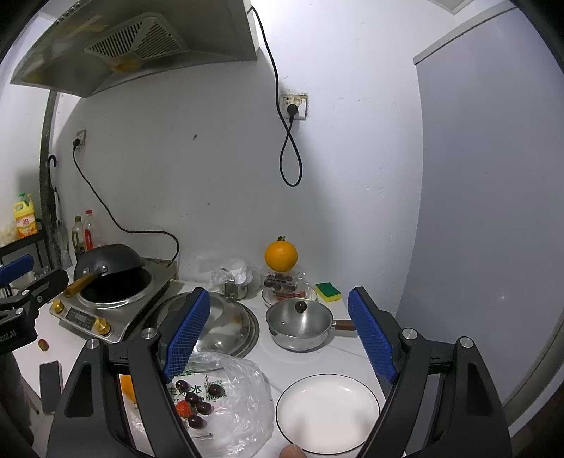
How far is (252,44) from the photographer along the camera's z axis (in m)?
0.478

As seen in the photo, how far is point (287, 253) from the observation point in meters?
0.595

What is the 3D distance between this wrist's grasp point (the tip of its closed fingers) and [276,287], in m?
0.519

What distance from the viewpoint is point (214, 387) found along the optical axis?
32.2 cm

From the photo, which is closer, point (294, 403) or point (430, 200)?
point (294, 403)

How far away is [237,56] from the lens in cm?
56.1

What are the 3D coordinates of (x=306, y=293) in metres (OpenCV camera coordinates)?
(0.087, 0.203, 0.672)

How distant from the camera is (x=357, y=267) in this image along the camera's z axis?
0.767 meters

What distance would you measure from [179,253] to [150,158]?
0.380 metres

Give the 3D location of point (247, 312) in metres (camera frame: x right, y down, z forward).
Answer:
(-0.093, 0.243, 0.608)

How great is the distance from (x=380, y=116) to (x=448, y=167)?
0.373 m

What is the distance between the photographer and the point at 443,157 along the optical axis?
15.04 inches

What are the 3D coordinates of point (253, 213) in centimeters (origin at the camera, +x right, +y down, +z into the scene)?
(-8.7, -5.7, 72.3)

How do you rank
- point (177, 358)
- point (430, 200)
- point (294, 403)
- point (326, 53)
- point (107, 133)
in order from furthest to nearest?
point (107, 133)
point (326, 53)
point (430, 200)
point (294, 403)
point (177, 358)

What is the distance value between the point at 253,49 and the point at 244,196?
0.506 m

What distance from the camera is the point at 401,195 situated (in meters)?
0.702

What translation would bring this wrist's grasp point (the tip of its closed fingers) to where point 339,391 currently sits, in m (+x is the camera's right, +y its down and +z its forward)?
(0.116, 0.278, 0.196)

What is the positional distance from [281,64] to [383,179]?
54.7cm

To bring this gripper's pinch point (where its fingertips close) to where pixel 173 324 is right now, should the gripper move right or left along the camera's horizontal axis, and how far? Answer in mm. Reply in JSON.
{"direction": "left", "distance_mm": 46}

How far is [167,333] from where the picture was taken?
0.072m

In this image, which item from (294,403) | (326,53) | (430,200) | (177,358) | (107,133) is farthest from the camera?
(107,133)

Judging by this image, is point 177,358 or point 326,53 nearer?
point 177,358

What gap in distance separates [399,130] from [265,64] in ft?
1.757

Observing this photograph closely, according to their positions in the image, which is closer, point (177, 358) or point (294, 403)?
point (177, 358)

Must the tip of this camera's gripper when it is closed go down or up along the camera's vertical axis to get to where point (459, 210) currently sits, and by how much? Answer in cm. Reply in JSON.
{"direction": "up", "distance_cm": 8.0}

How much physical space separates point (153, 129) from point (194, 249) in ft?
1.605

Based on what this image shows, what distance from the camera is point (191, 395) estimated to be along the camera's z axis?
0.954 feet
